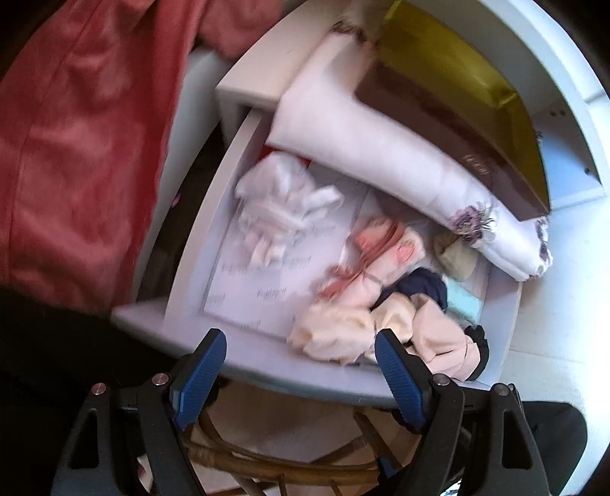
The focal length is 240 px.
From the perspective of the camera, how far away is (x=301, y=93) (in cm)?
18.5

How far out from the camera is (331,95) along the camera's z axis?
18.8cm

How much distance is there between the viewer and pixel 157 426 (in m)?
0.045

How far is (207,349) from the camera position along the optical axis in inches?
3.42

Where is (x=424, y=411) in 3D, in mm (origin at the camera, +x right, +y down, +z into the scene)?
(41, 49, 59)

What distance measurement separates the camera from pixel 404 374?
0.253ft

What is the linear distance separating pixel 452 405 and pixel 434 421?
0.010 metres

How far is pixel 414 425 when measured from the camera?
0.198ft

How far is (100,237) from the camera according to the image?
157 mm

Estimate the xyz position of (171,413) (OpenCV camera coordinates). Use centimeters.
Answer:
(-4.0, 4.6, 5.4)

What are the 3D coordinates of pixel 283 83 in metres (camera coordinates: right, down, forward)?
(-0.021, -0.209, 0.213)

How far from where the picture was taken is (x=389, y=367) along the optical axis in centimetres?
9.2

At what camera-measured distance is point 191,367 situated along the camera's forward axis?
7.4 cm
